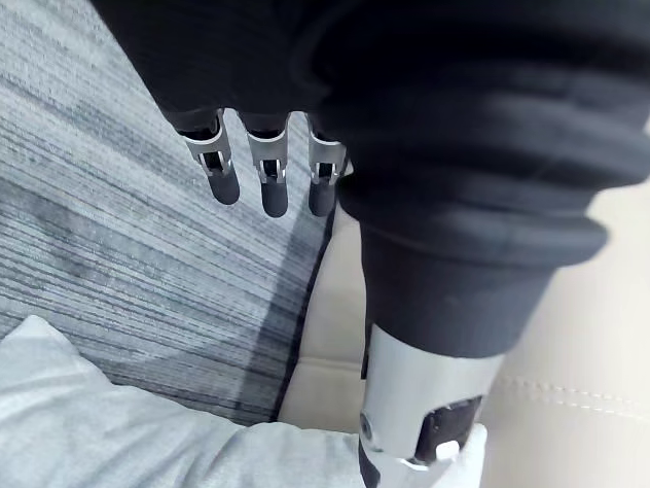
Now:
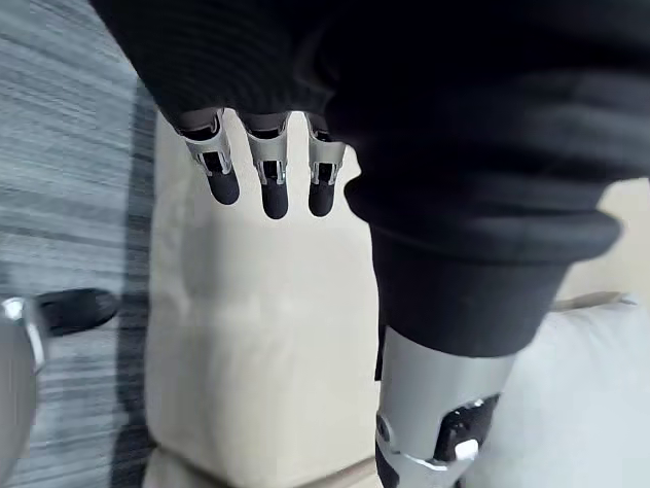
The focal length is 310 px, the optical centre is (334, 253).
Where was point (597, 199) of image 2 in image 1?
on the gripper
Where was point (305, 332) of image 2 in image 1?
out of view
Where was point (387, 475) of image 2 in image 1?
on the gripper
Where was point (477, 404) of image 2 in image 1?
on the gripper
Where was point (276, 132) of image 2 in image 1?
on the gripper
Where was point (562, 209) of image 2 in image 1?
on the gripper
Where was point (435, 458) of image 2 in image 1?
on the gripper
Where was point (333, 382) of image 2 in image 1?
out of view
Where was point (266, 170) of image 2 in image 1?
on the gripper
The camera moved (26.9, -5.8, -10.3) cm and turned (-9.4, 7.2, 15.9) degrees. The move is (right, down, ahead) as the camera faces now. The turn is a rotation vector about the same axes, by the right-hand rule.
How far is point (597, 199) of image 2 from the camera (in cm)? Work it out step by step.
Same point in image 1: it moves with the camera, so can't triangulate
Depth ≈ 5.2 cm
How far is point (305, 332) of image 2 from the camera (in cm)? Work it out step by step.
Same point in image 1: out of view, so can't triangulate
Depth ≈ 27.6 cm
